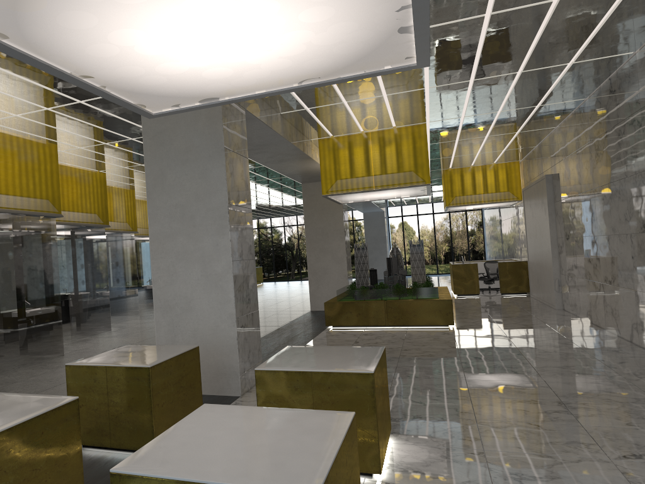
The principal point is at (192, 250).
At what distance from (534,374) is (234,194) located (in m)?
6.26

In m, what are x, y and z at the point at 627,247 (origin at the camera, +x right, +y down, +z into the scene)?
(9.46, -0.06, 11.66)

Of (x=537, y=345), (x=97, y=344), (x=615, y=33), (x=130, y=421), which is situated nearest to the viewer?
(x=130, y=421)

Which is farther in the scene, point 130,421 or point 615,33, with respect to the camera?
point 615,33

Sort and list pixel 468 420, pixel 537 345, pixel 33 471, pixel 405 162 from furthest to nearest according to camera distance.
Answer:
pixel 405 162, pixel 537 345, pixel 468 420, pixel 33 471

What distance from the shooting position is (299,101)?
12.4m

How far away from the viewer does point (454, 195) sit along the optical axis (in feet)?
81.4

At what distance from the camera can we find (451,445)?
21.2 ft

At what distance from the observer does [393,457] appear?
20.4ft

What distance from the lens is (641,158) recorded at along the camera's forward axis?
10.6m

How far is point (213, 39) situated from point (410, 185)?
42.1 ft

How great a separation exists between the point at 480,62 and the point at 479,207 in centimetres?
1794

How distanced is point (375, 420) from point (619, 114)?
10.6m

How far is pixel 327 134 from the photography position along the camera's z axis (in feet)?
52.4

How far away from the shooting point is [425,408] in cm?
799

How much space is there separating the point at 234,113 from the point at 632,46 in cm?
760

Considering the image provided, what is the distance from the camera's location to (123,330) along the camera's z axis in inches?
782

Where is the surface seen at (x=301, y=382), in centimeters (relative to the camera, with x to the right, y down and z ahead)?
(119, 143, 584)

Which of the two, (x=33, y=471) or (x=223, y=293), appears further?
(x=223, y=293)

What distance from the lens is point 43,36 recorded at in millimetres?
4006

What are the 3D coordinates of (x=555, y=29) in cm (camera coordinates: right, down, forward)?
(611, -370, 901)

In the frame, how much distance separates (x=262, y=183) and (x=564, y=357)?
16262mm

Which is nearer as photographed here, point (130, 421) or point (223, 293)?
point (130, 421)
